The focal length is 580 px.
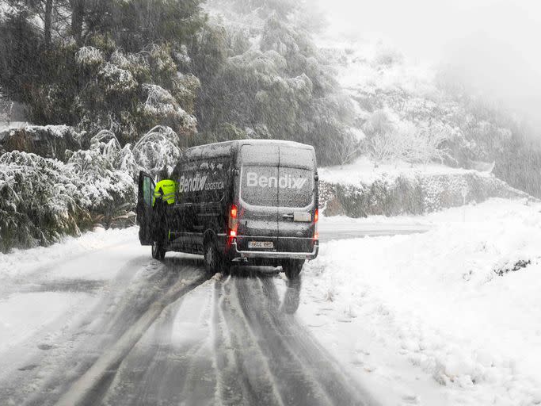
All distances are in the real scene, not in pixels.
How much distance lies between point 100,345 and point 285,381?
2.00 m

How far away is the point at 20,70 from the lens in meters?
25.4

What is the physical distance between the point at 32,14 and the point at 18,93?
362 cm

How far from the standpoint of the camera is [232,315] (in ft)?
23.8

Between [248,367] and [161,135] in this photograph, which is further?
[161,135]

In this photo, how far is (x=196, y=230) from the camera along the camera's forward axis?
11284mm

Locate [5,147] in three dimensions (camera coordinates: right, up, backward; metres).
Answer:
(-9.11, 1.90, -19.84)

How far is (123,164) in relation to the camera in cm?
2034

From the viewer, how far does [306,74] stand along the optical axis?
3582 cm

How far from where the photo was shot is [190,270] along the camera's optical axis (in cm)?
1126

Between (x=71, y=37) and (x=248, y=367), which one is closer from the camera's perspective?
(x=248, y=367)

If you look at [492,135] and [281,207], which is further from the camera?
[492,135]

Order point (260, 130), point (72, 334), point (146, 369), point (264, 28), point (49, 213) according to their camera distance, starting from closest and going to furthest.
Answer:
point (146, 369) → point (72, 334) → point (49, 213) → point (260, 130) → point (264, 28)

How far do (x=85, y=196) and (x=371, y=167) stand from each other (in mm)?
24008

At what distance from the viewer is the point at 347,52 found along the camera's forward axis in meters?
59.4

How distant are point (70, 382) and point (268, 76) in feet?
89.7

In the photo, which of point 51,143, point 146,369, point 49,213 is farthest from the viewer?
point 51,143

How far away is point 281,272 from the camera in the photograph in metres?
11.5

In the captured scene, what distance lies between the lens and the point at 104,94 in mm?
22540

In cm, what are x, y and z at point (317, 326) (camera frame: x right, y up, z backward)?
(55, -146, -685)

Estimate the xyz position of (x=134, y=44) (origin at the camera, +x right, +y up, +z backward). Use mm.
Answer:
(-5770, 6693, -24433)

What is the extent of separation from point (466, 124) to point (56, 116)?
1358 inches

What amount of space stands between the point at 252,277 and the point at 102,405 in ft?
21.5
